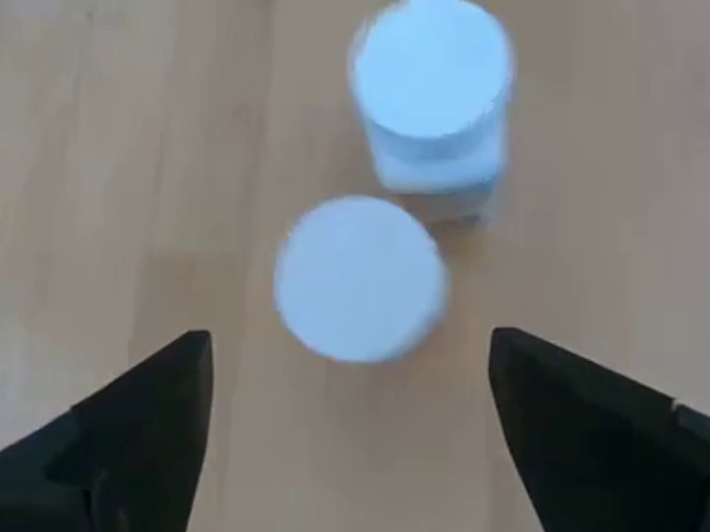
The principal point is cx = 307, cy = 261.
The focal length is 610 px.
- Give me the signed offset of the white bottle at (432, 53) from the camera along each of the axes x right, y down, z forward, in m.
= (0.031, -0.050, 0.148)
